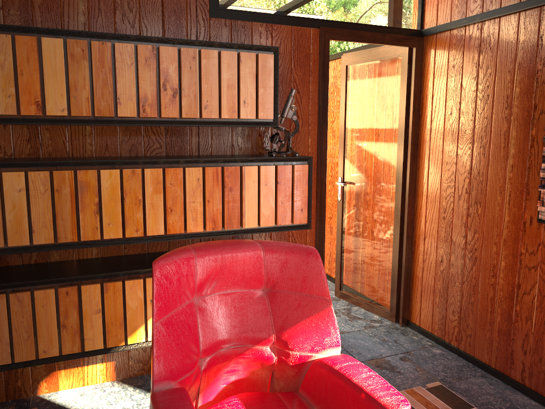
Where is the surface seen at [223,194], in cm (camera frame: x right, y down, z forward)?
(-24, -5, 233)

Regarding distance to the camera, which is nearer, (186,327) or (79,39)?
(186,327)

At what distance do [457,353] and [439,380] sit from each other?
14.0 inches

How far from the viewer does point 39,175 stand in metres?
1.97

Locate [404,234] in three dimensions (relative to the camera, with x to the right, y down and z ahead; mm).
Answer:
(889, 203, 3186)

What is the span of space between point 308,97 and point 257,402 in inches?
70.0

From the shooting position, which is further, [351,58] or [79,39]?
[351,58]

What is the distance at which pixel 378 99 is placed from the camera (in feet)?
10.9

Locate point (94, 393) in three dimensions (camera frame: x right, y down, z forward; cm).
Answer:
(-91, 97, 242)

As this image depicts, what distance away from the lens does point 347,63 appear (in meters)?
3.53

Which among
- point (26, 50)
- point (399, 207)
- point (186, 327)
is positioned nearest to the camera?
point (186, 327)

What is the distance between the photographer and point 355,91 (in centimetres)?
349

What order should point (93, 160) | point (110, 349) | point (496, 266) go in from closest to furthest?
1. point (93, 160)
2. point (110, 349)
3. point (496, 266)

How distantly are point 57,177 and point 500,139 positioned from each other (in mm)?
2193

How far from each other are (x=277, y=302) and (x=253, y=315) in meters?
0.09

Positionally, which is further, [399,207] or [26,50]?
[399,207]

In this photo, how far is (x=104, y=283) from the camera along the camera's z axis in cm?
215

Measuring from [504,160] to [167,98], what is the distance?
5.75 feet

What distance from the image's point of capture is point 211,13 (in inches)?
97.3

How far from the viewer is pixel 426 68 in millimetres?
2995

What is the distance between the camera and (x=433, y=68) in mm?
2934

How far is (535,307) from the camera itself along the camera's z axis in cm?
237

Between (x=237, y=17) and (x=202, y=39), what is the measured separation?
0.24 metres
